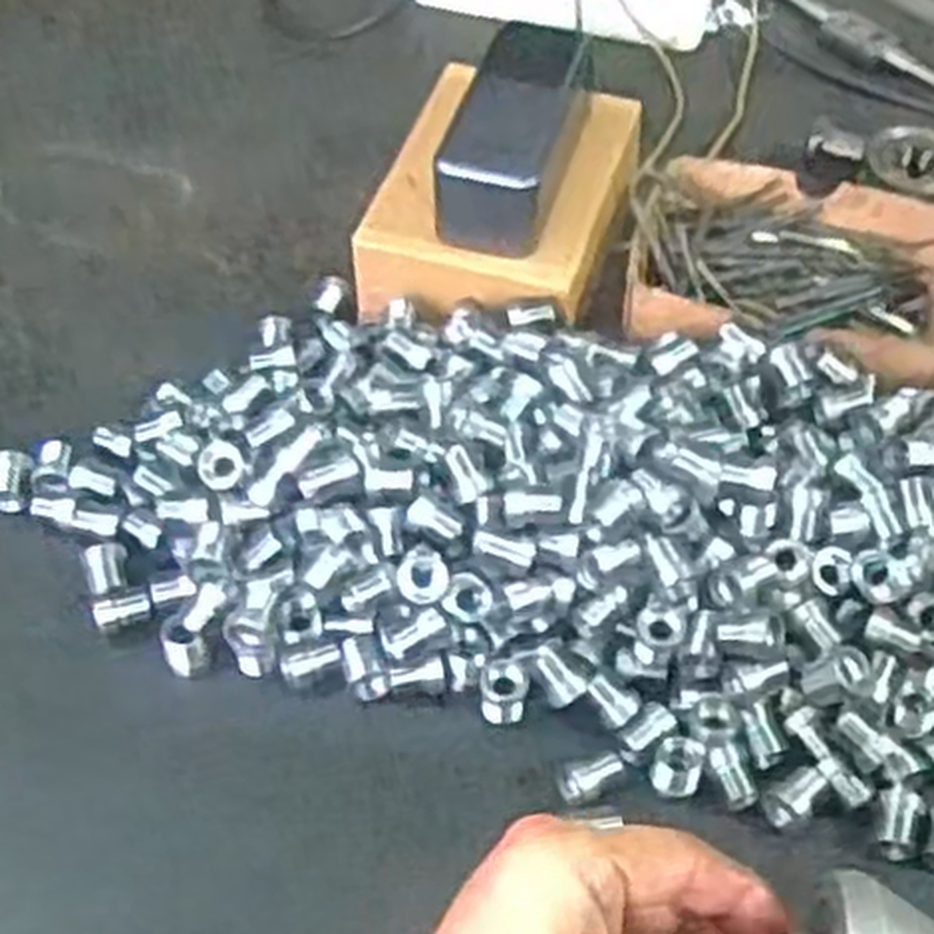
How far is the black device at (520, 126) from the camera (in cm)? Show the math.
Edges: (547, 27), (468, 249)
Physical size ≈ 12.4 cm
Size in the image = √((547 - 468)² + (249 - 27)²) = 236 px
Focal length ≈ 1280 px
Depth = focal length · physical size / size in the image = 1280 · 12.4 / 236 = 67.3 cm
